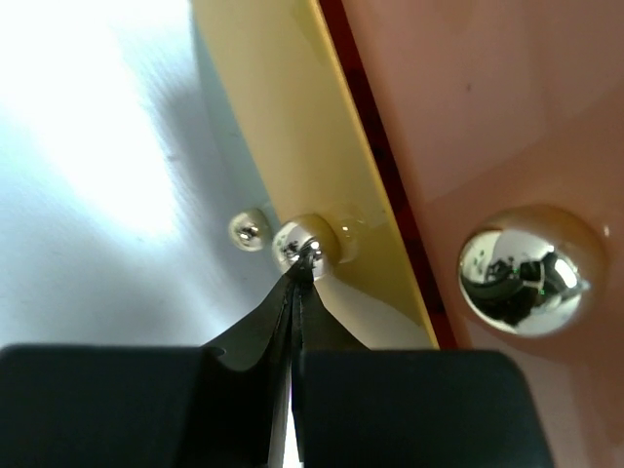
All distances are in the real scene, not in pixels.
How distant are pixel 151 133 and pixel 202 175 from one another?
0.126 ft

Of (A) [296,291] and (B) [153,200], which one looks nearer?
(A) [296,291]

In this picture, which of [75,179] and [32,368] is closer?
[32,368]

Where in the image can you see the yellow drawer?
[283, 127]

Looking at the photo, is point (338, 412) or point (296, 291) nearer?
point (338, 412)

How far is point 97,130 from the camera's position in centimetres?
22.0

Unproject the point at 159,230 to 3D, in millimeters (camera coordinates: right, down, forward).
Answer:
(-95, -6, 237)

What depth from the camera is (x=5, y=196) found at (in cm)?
20.5

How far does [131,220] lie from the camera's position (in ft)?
0.756

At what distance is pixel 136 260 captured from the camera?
0.765 ft

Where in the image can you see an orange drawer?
[468, 97]

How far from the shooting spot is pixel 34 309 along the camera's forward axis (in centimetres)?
21.4

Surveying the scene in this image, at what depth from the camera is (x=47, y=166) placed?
0.694 feet

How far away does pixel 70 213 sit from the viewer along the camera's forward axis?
21.8 cm

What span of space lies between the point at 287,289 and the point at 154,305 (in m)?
0.148

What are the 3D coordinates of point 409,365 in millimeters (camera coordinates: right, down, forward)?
(8, 11, 33)

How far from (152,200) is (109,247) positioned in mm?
37

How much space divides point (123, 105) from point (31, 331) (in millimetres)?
140

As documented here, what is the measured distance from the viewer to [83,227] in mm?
221
